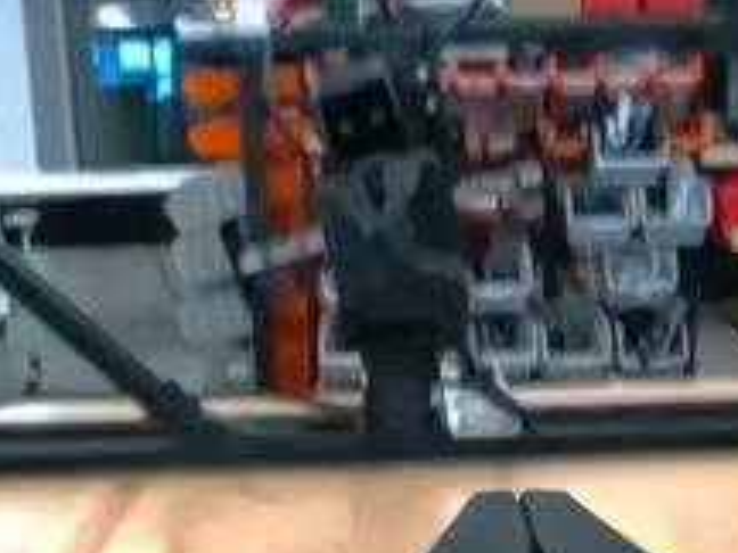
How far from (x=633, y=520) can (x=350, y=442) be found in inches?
8.01

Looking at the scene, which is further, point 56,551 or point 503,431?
point 503,431

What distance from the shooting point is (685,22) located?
215.6 centimetres

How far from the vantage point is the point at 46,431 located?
784 mm

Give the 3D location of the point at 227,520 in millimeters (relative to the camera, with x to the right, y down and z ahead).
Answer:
(-85, 147, 661)

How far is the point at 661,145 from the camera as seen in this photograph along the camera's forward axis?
2.180 metres

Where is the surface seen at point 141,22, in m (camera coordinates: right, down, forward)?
(-0.911, -1.020, 4.557)

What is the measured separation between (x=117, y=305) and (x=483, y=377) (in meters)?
3.077

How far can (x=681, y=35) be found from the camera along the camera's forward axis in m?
2.181

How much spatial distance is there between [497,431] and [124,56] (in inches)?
160.65

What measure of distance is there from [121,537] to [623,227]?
66.10 inches

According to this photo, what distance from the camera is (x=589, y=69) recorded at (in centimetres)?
218.4

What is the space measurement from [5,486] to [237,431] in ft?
0.513

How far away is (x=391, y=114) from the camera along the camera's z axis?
0.619m

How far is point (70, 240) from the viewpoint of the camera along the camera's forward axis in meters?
3.761

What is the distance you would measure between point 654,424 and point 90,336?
38.8cm

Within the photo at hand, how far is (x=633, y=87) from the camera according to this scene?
2.164 metres

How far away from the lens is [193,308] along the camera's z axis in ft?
8.846

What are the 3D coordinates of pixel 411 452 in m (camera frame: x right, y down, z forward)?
(0.029, 0.120, 0.744)
